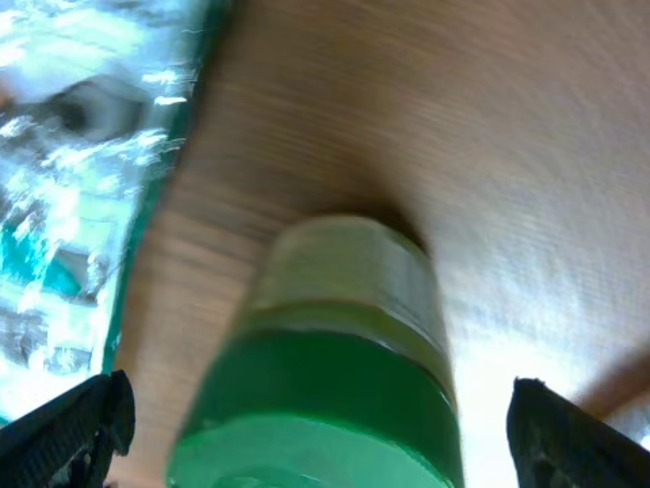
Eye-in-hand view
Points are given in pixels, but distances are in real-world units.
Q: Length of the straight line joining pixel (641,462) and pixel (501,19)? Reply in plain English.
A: roughly 0.104 meters
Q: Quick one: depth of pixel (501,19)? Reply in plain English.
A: The camera is 0.116 meters from pixel (501,19).
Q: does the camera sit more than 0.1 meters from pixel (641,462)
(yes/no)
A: no
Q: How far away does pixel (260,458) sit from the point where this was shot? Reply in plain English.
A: I'd estimate 0.081 meters.
